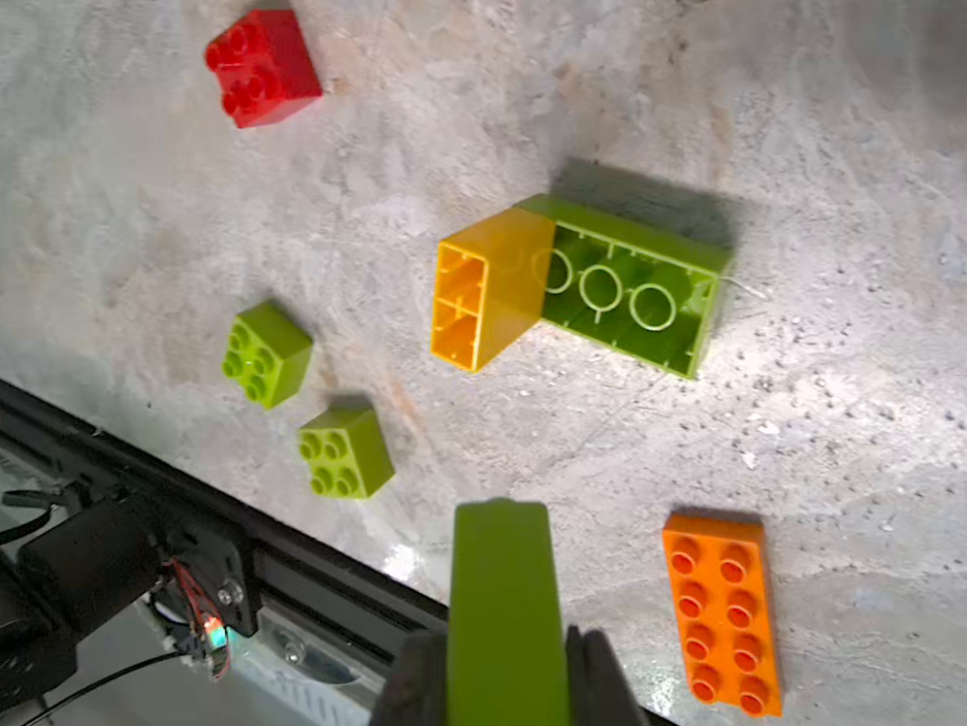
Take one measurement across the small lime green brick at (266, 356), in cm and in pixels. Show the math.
Physical size ≈ 4.0 cm
Endpoints: (233, 324), (299, 388)
Size in pixels = √((299 − 233)² + (388 − 324)²) = 92 px
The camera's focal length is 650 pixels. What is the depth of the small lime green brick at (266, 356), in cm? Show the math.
Depth = focal length × physical size / size in pixels = 650 × 4.0 / 92 = 28.3 cm
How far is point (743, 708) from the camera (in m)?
0.22
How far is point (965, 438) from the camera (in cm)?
17.5
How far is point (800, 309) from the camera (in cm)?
18.7
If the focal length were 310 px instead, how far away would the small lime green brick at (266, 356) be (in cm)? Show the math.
Depth = focal length × physical size / size in pixels = 310 × 4.0 / 92 = 13.5 cm
